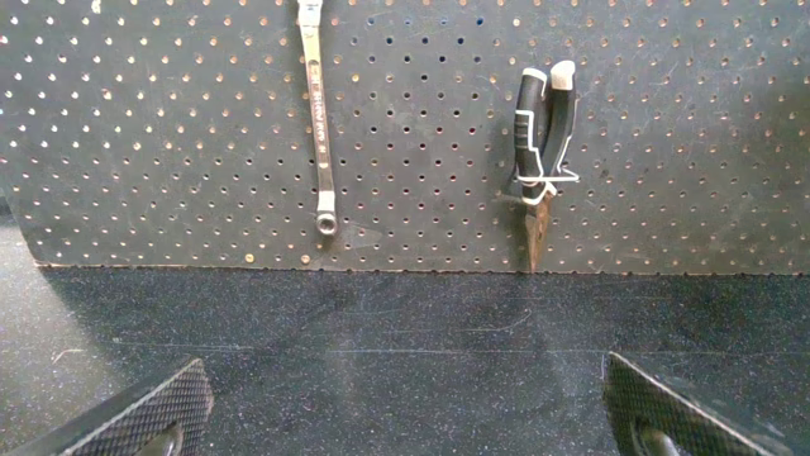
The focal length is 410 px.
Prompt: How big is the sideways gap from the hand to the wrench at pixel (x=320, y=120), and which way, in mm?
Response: 75mm left

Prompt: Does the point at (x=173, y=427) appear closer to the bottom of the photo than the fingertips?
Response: yes

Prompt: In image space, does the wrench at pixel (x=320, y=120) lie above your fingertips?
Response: yes

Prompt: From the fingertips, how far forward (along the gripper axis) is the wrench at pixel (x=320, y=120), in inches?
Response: 9.7in

